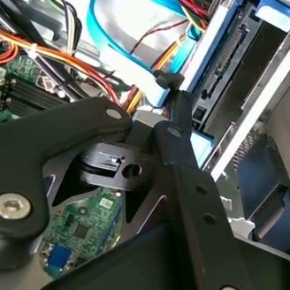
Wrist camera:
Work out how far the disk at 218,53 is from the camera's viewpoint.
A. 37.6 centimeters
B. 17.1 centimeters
B. 17.1 centimeters

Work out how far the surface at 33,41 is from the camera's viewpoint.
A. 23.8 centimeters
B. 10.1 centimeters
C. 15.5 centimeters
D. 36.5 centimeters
A. 23.8 centimeters

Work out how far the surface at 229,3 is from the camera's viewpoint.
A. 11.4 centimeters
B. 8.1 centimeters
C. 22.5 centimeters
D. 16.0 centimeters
D. 16.0 centimeters

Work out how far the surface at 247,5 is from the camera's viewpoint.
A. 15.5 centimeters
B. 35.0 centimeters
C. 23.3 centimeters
A. 15.5 centimeters

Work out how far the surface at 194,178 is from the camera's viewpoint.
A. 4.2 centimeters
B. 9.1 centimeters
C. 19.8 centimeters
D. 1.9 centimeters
B. 9.1 centimeters

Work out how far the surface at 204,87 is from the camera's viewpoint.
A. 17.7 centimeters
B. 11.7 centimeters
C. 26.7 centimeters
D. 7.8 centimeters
A. 17.7 centimeters

